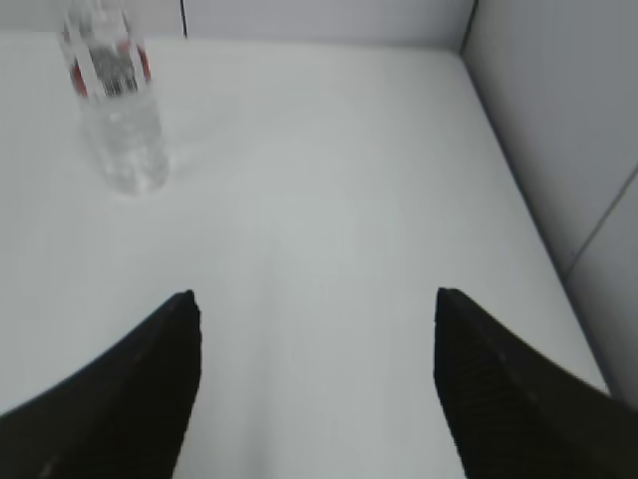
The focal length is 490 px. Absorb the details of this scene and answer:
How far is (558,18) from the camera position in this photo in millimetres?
517

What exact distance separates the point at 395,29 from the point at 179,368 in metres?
0.667

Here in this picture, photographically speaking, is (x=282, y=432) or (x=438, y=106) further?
(x=438, y=106)

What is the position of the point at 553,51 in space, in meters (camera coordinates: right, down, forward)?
(0.249, -0.182, 0.529)

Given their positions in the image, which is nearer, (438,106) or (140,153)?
(140,153)

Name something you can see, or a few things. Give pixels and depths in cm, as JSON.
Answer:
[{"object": "side wall", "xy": [568, 130], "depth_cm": 50.5}]

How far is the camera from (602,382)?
386 mm

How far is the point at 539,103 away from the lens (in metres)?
0.556

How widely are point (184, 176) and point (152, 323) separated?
0.406 metres

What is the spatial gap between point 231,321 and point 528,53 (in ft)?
1.497

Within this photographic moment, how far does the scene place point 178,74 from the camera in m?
0.597

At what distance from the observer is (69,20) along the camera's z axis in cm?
35.9

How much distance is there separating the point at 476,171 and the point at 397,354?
246mm

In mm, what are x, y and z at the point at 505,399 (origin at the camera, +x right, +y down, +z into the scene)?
(30, 29, 80)

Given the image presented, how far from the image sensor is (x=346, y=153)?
0.535 m

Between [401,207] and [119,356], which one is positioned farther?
[401,207]

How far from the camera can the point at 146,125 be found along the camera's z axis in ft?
1.411

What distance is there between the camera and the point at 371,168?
52.4 centimetres
